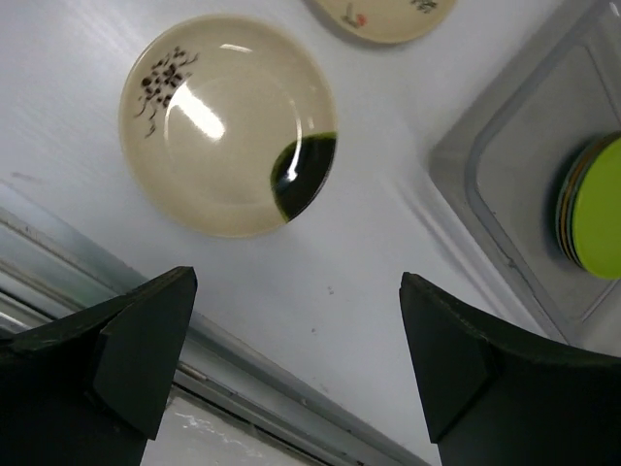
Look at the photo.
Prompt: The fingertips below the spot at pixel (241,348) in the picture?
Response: No

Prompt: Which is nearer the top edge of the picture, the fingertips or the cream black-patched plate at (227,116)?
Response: The cream black-patched plate at (227,116)

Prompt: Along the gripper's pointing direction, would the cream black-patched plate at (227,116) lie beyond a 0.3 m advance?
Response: No

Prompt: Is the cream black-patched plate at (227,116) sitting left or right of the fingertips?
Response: Left

